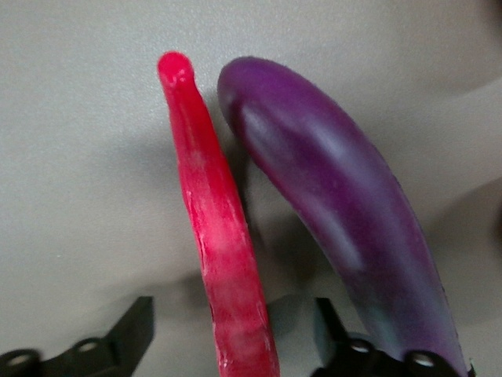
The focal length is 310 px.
Query: What is the vector from the point where the gripper's fingertips close together to the chili? Camera axes: x right, y down, z forward. Unit: cm.
Result: -0.4, -4.5, -4.4
Query: Find x, y, z, in cm, such that the purple eggplant is at the fingertip point plus (x, y, z) along the camera axes x right, y down, z forward.
Result: 3.7, -6.1, -6.7
